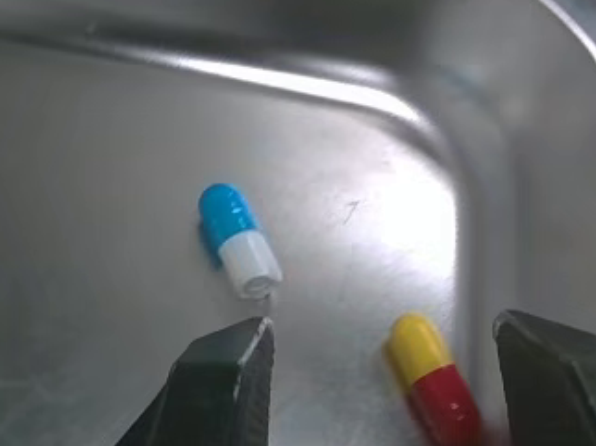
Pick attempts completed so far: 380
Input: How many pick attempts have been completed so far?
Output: So far, 380 pick attempts have been completed.
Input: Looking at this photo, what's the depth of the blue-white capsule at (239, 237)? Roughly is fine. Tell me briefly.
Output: The depth is 11 cm.
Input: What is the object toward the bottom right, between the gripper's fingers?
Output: A red and yellow capsule
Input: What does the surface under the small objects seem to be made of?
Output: Shiny metal
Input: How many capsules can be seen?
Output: Two capsules
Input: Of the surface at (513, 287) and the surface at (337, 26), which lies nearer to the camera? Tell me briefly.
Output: The surface at (513, 287) is nearer.
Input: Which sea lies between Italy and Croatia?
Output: The Adriatic Sea lies between Italy and Croatia.
